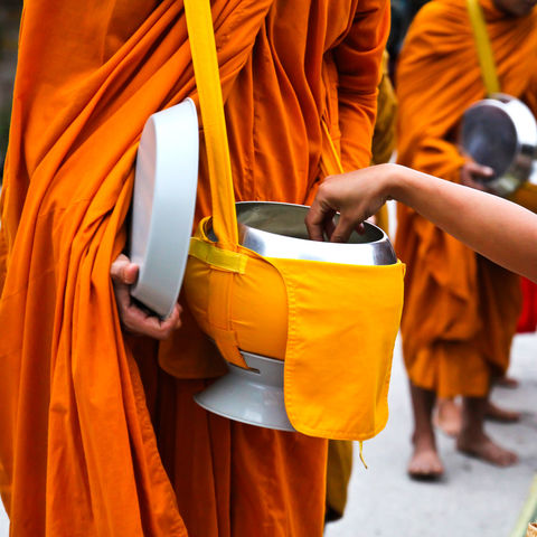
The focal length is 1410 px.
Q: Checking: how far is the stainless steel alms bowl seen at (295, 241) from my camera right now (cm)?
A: 152.1 centimetres from the camera.
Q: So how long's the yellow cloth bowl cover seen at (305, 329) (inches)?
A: About 10.2 inches, I think.
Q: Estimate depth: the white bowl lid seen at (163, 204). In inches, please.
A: I'd estimate 57.6 inches.
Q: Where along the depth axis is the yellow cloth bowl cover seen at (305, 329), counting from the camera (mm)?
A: About 1514 millimetres from the camera.
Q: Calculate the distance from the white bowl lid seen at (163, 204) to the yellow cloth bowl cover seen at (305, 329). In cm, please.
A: approx 20.6 centimetres
